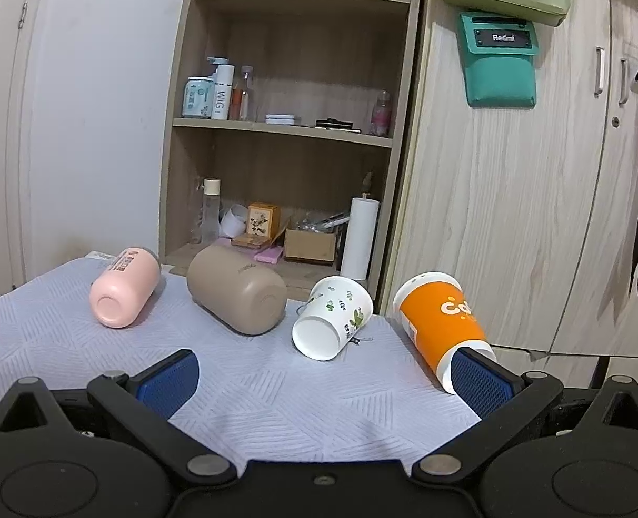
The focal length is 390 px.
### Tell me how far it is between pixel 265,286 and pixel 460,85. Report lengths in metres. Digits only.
0.500

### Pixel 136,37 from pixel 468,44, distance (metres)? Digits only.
1.036

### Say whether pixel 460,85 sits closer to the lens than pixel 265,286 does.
no

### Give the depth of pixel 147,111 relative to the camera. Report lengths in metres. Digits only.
1.094

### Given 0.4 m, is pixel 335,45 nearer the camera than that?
no

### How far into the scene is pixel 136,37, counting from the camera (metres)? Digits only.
1.027

